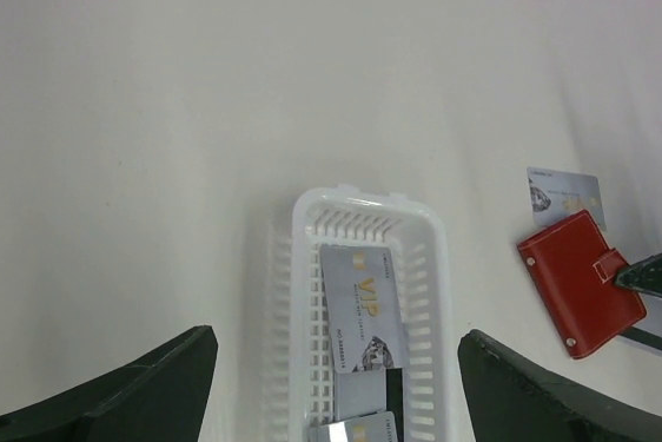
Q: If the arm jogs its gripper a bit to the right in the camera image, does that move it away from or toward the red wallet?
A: toward
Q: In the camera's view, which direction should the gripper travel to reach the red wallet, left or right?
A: right
